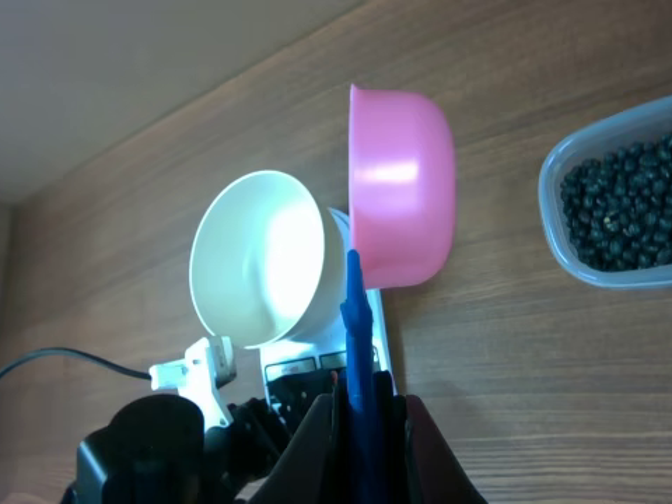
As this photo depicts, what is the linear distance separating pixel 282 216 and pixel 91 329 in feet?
1.46

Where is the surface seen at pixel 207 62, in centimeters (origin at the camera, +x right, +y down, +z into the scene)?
(-17.6, -26.3, 64.0)

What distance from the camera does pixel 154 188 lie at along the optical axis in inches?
28.60

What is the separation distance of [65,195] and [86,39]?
0.39m

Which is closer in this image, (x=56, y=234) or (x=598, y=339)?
(x=598, y=339)

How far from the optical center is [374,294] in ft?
1.45

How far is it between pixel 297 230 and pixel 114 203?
44.8 centimetres

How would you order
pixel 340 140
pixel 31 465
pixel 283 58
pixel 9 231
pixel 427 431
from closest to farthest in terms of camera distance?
pixel 427 431, pixel 340 140, pixel 283 58, pixel 31 465, pixel 9 231

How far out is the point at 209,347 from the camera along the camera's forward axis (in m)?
0.40

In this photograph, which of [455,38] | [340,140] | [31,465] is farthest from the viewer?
[31,465]

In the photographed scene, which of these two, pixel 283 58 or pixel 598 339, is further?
pixel 283 58

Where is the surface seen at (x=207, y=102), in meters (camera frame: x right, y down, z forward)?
(-0.190, -0.223, 0.693)

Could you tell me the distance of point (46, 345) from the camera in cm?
81.9

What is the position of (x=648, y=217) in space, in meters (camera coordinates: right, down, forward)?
(0.212, -0.023, 0.290)

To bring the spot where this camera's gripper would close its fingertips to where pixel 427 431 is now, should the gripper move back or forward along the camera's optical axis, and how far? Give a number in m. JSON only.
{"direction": "back", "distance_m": 0.021}

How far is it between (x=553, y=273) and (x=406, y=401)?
332 millimetres

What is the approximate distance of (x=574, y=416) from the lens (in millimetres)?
341

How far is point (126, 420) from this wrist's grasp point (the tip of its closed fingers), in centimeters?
25.4

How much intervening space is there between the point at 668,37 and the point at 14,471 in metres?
1.07

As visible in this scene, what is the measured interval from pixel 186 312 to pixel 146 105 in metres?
0.34

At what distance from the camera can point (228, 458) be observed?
0.36m

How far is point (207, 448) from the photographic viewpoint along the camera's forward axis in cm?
35.4

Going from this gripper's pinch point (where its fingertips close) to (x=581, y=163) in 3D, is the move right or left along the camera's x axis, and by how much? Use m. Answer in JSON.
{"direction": "right", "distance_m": 0.177}

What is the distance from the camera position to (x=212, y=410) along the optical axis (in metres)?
0.39

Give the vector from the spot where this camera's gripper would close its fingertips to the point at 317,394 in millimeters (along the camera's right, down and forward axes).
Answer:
(-24, 94, 318)

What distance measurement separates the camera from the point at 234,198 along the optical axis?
472 millimetres

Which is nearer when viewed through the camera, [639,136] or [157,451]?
[157,451]
